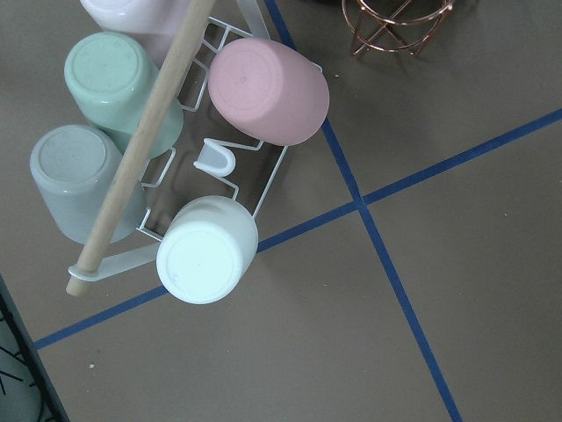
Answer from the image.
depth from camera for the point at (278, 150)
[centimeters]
42 cm
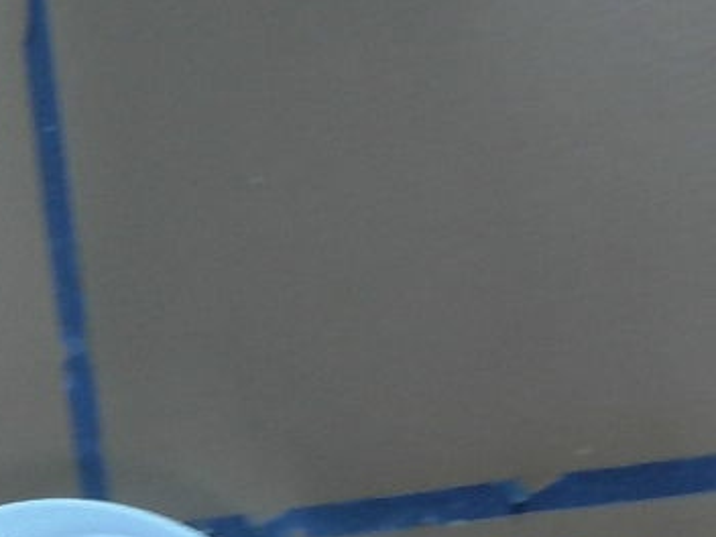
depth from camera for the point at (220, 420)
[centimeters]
29 cm
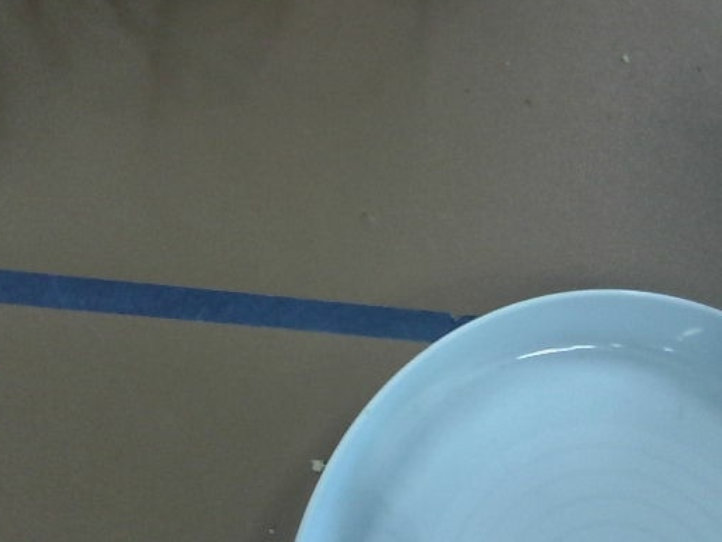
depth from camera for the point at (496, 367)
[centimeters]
19 cm
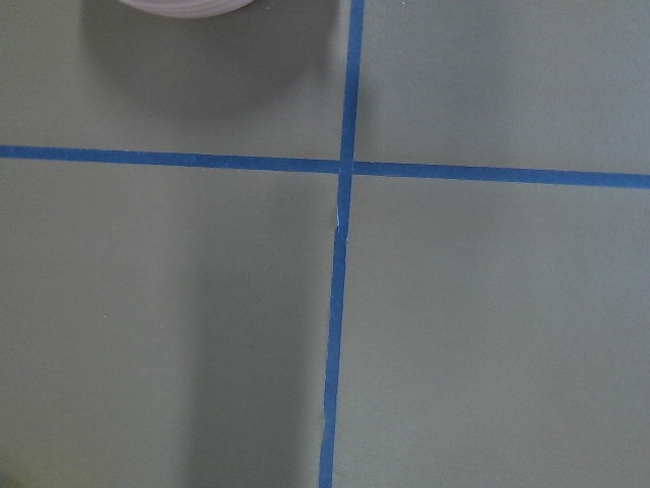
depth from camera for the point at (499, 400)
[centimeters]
34 cm
